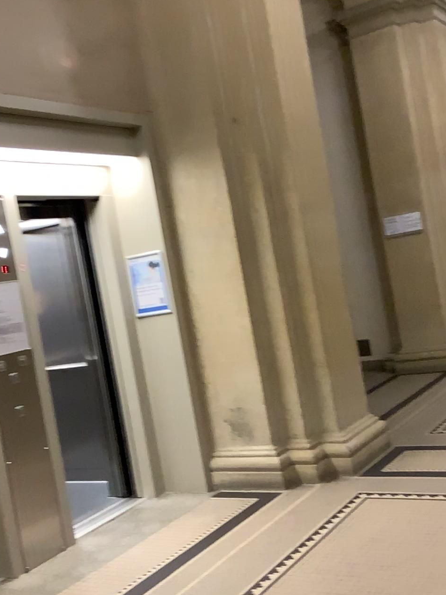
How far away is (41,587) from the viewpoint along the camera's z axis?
4.03 meters

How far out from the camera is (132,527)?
4.70 meters

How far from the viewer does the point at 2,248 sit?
4.48m

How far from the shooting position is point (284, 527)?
4240mm

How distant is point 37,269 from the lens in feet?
15.6

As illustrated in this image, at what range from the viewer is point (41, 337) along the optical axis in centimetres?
476

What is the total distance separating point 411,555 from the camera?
11.6ft

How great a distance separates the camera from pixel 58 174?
16.0 feet

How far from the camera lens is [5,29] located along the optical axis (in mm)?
4213
